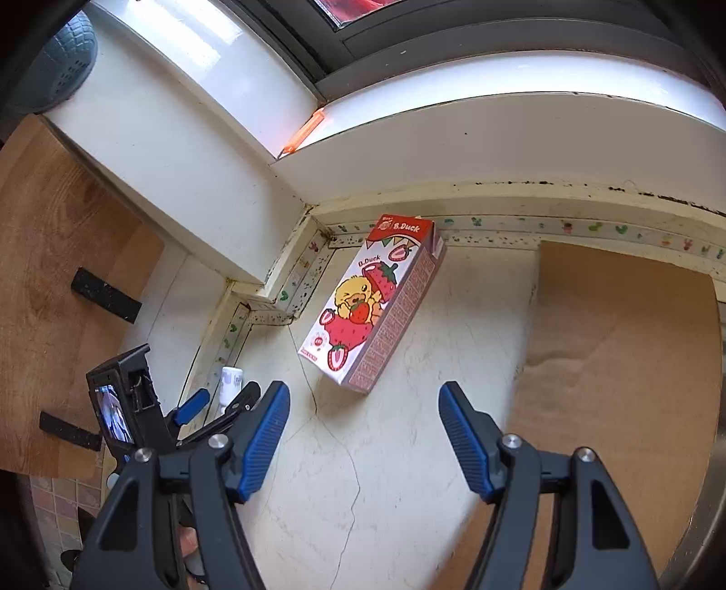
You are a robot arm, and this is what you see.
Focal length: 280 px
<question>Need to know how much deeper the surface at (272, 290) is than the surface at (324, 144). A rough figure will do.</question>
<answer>65 mm.</answer>
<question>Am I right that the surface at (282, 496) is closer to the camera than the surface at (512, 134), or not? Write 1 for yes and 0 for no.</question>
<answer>0</answer>
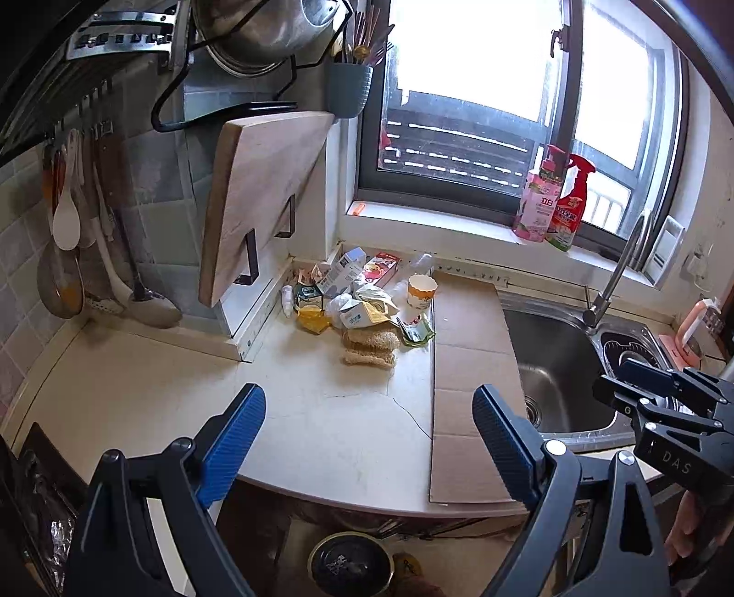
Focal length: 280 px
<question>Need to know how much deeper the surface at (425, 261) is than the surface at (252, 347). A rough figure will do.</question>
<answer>144 mm.</answer>
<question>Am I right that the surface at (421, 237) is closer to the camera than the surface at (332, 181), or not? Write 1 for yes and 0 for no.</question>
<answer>0</answer>
